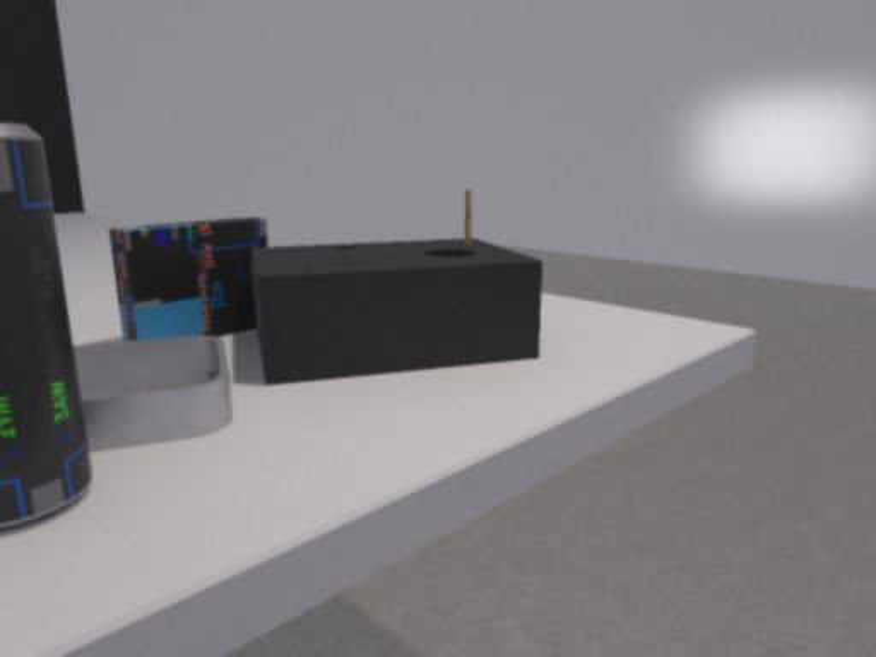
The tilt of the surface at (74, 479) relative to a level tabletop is 90 deg.
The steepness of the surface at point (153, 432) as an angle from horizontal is 90 deg.
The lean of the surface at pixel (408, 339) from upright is 0 deg.
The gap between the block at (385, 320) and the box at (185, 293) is 0.4 inches.
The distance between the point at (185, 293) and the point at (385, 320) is 6.1 inches.
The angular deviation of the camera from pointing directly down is 75 deg.
